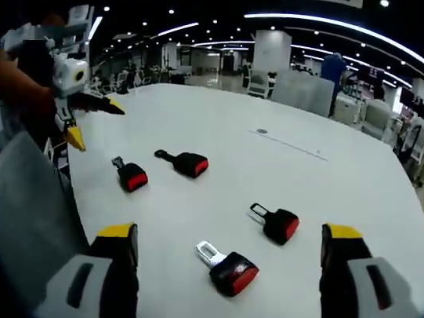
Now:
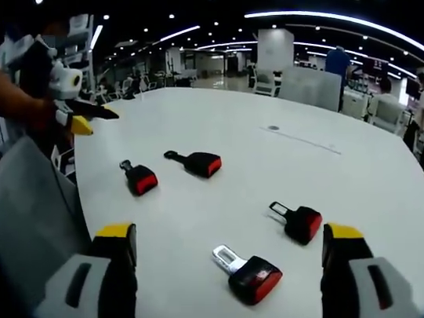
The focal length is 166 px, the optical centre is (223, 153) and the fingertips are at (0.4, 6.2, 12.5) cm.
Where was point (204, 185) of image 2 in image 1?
[191, 185]
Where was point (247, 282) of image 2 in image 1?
[226, 275]
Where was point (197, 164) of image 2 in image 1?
[185, 164]
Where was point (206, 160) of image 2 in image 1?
[194, 161]
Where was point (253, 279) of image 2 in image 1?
[231, 272]
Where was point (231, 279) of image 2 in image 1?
[212, 272]
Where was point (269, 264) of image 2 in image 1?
[247, 260]
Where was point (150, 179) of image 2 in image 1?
[140, 177]
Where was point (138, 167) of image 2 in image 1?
[129, 165]
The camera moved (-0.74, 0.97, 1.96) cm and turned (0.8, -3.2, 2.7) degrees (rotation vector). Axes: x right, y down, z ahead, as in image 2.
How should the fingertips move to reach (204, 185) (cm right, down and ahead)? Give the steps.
In image 1: (191, 185)
Lens distortion: small
Corrected for the turn = (191, 185) rotated by (-0.8, 3.2, -2.7) degrees = (202, 188)
Parallax in y = 188 - 185 = 3 px, too small to triangulate
Estimated depth ~ 31.2 cm
Right of the camera = (x - centre x) * depth / focal length = (204 - 223) * 31.2 / 166 = -3.6 cm
Down from the camera = (y - centre y) * depth / focal length = (185 - 153) * 31.2 / 166 = 6.0 cm
Offset = (right, down, depth) - fingertips = (-3.6, 6.0, 31.2) - (0.4, 6.2, 12.5) = (-4.0, -0.2, 18.7) cm
Between the fingers? no
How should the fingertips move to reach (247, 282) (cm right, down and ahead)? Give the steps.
In image 1: (226, 275)
Lens distortion: too large to triangulate
Estimated depth ~ 13.1 cm
Right of the camera ~ 2.5 cm
Down from the camera ~ 13.1 cm
Offset = (right, down, depth) - fingertips = (2.5, 13.1, 13.1) - (0.4, 6.2, 12.5) = (2.1, 6.9, 0.6) cm
Between the fingers? no
